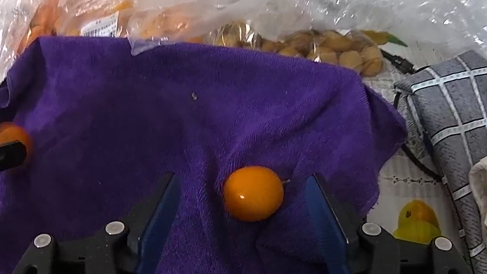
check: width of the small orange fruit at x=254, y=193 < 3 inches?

yes

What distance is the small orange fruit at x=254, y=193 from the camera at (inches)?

5.1

